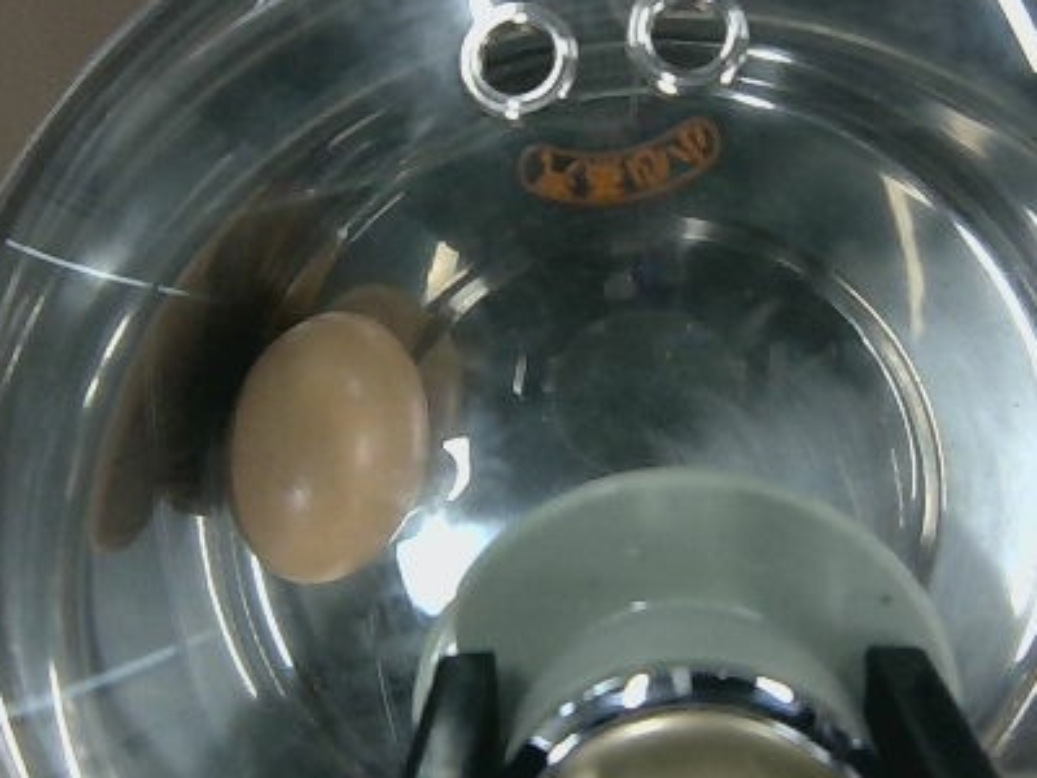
Tell me the width of the brown egg near x=333, y=405 in the real world. -> about 40 mm
Longest side of the brown egg near x=333, y=405 — how long? -> about 56 mm
What depth would a depth sensor at the camera report for the brown egg near x=333, y=405? -> about 251 mm
